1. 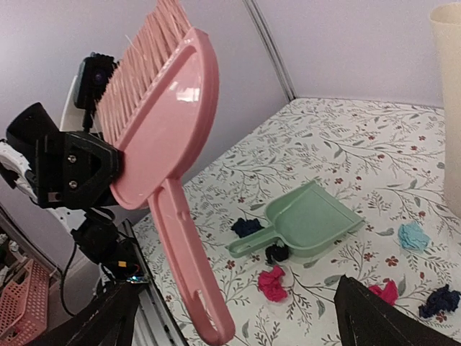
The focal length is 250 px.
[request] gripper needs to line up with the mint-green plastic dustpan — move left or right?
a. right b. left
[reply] a. right
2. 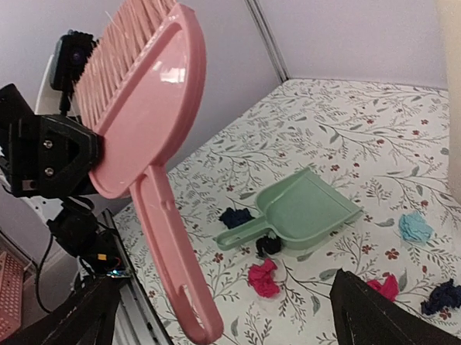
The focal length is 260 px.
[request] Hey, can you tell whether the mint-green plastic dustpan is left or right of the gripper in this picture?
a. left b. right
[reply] b. right
